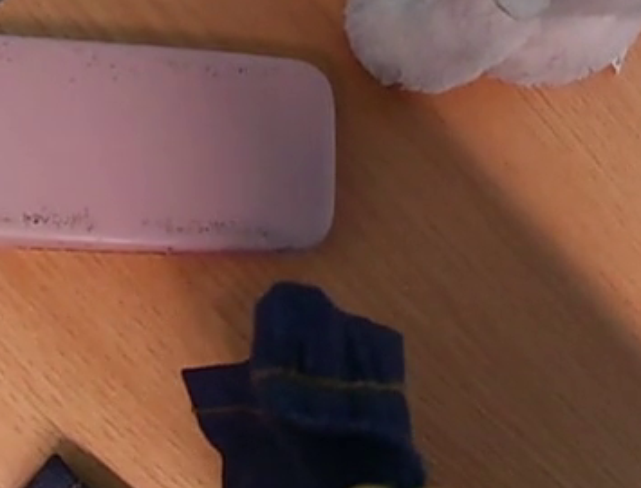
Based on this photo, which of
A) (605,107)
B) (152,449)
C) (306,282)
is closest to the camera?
(152,449)

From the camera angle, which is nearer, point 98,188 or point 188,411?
point 98,188

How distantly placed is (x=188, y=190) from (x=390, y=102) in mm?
102

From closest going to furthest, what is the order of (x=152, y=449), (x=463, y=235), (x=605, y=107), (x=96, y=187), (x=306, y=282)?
(x=96, y=187) → (x=152, y=449) → (x=306, y=282) → (x=463, y=235) → (x=605, y=107)

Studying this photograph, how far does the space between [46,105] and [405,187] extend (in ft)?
0.48

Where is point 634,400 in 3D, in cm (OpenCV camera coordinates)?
(14.8, 7.8, 33.6)

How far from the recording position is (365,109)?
0.30 m

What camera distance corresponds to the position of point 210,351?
0.27 meters

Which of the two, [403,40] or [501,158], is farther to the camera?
[501,158]

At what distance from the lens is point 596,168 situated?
339 millimetres

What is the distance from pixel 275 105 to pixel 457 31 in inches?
2.71

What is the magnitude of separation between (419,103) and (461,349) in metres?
0.10

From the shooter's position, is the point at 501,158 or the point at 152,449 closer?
the point at 152,449

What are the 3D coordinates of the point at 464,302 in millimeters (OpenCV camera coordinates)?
(59, 25, 310)

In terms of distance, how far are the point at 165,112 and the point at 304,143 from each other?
1.94 inches

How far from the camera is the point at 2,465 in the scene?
0.804ft

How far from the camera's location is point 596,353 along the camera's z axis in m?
0.33

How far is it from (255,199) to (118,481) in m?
0.12

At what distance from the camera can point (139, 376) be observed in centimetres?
26.5

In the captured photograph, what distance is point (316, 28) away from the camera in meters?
0.30

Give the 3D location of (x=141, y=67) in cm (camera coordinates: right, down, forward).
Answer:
(-6.1, -5.7, 24.4)

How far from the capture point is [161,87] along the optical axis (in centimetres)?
24.6

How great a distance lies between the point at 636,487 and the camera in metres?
0.33
